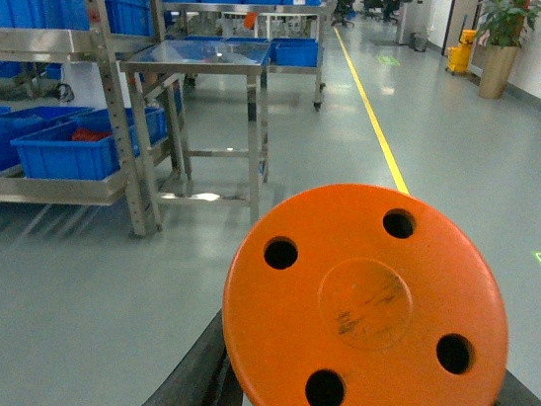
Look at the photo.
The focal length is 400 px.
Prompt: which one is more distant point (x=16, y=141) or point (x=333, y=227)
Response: Point (x=16, y=141).

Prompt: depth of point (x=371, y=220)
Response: 68 mm.

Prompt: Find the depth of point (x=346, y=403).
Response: 63 mm.

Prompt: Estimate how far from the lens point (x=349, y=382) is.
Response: 63 mm.

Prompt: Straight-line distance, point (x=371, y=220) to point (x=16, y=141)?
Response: 1849 mm.

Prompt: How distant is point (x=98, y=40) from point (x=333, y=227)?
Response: 1635 mm.

